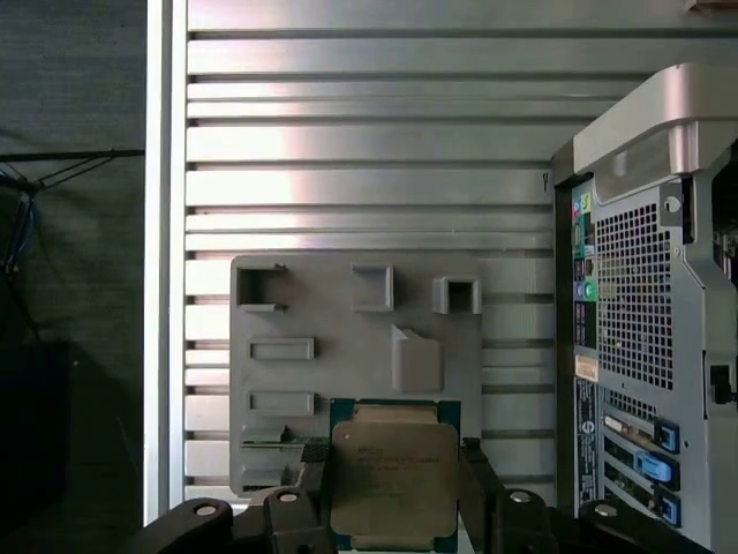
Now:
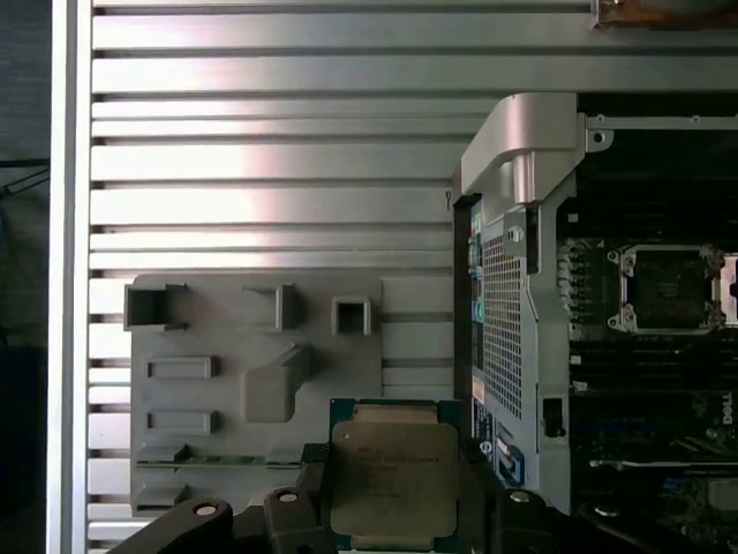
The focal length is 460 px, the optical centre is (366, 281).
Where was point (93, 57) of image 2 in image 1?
[189, 38]
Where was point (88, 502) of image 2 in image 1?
[185, 484]
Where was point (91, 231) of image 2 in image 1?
[187, 212]
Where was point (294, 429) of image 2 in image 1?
hidden
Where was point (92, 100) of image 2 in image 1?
[188, 82]
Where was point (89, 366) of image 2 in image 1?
[185, 348]
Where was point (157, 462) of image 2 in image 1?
[263, 442]
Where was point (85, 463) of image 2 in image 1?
[182, 445]
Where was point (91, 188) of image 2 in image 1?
[187, 169]
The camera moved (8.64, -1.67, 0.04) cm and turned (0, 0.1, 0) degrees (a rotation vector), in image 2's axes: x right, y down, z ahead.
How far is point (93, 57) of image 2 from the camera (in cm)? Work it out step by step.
Match in image 1: (189, 38)
Lens distortion: small
Corrected for the turn = (189, 38) rotated by (0, -0.1, 0) degrees = (188, 38)
Parallax in x = 188 - 93 = 95 px
Pixels from centre = 188 - 366 = -178 px
Depth = (focal length × move right - pixels from centre × move ahead) / parallax = (460 × 8.64 - (-178) × 0.04) / 95 = (3974.4 - (-7.12)) / 95 = 3981.52 / 95 = 41.9 cm
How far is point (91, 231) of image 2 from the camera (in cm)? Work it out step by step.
Match in image 1: (187, 212)
Lens distortion: small
Corrected for the turn = (187, 212) rotated by (0, -0.1, 0) degrees = (186, 212)
Parallax in x = 186 - 91 = 95 px
Pixels from centre = 186 - 366 = -180 px
Depth = (focal length × move right - pixels from centre × move ahead) / parallax = (460 × 8.64 - (-180) × 0.04) / 95 = (3974.4 - (-7.2)) / 95 = 3981.6 / 95 = 41.9 cm
